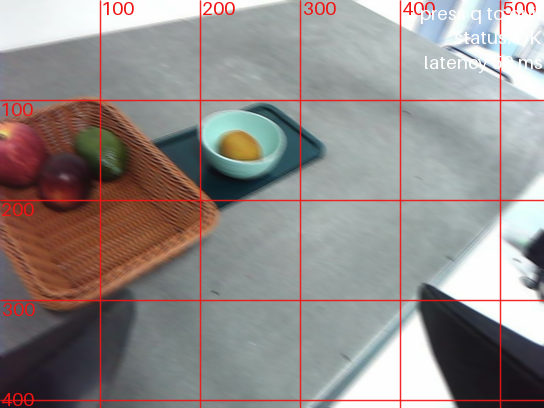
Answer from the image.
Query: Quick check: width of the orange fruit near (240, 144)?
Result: 5.8 centimetres.
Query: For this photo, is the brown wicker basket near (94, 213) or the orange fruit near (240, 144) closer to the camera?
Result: The brown wicker basket.
